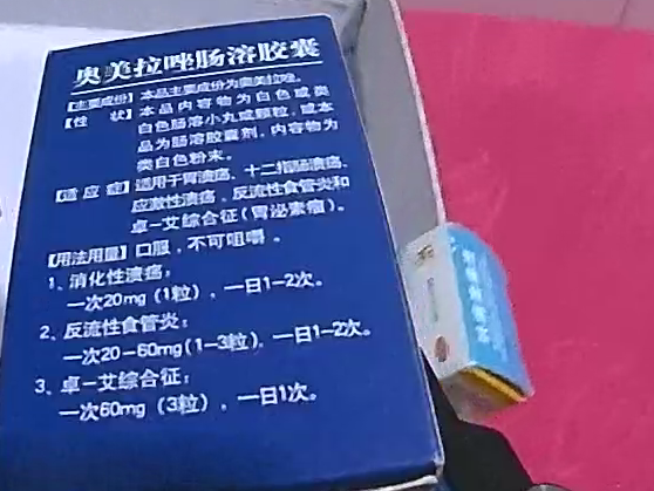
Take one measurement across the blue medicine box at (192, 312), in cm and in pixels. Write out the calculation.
True span ≈ 4.9 cm
Endpoints: (1, 340), (402, 283)
Span in the image = √((402 - 1)² + (340 - 283)²) = 405 px
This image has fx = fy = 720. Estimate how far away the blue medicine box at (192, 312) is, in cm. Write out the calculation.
Depth = focal length × true span / span in the image = 720 × 4.9 / 405 = 8.7 cm
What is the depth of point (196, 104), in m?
0.107
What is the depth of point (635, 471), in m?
0.172
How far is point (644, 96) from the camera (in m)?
0.292
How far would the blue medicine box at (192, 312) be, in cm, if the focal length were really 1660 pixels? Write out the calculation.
Depth = focal length × true span / span in the image = 1660 × 4.9 / 405 = 20.1 cm
